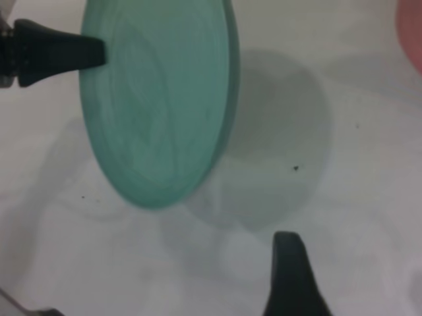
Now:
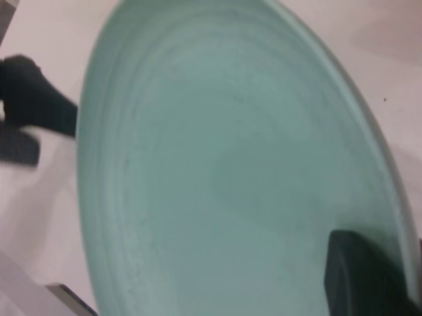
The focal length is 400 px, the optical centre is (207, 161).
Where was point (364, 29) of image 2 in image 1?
[337, 63]
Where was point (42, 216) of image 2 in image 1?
[29, 242]
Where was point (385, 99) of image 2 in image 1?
[358, 126]
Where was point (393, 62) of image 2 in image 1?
[365, 93]
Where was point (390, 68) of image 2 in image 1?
[361, 98]
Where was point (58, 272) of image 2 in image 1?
[47, 297]
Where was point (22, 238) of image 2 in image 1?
[9, 264]
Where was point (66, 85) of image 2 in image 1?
[53, 112]
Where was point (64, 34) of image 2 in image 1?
hidden
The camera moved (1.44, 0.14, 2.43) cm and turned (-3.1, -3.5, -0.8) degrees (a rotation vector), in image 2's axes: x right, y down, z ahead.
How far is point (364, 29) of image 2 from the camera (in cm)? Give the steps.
Match in image 1: (337, 63)
Lens distortion: small
With the camera's turn undone = (337, 63) rotated by (3.1, 3.5, 0.8) degrees = (368, 39)
Disparity in y = 39 - 29 = 10 px
Pixels from centre = 39 - 161 = -122 px
Depth = (focal length * move down - pixels from centre * move ahead) / disparity = (400 * 0.14 - (-122) * 2.43) / 10 = (56 - (-296.46)) / 10 = 352.46 / 10 = 35.2 cm
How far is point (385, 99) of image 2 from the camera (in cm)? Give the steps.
Match in image 1: (358, 126)
Lens distortion: small
With the camera's turn undone = (358, 126) rotated by (3.1, 3.5, 0.8) degrees = (388, 105)
Disparity in y = 105 - 99 = 6 px, too small to triangulate
Estimated depth ≈ 32.9 cm
